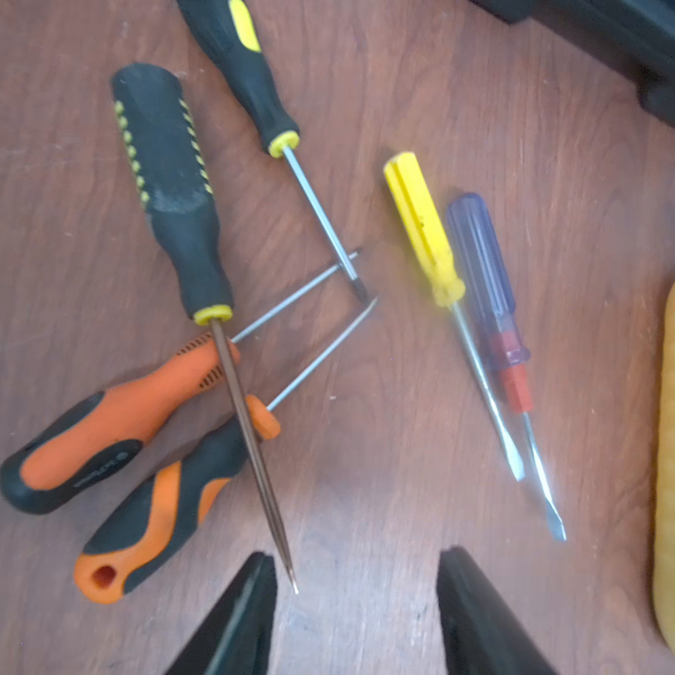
- In a per-half count of items, which half's total, left or right, does the studded black screwdriver near <170, 186> add to?
- left
- Which side edge of the image is the purple screwdriver near <483, 264> not nearer to than the studded black screwdriver near <170, 186>, right or left?
- left
- Which side of the image has the purple screwdriver near <483, 264> in it, left or right?
- right
- A tool is carried from the slim black screwdriver near <250, 82> straight over to the yellow screwdriver near <420, 227>. Does it head right or left in the picture?
- right
- Seen from the camera, would moving leftward make the gripper's sideways miss of the slim black screwdriver near <250, 82> worse?
- no
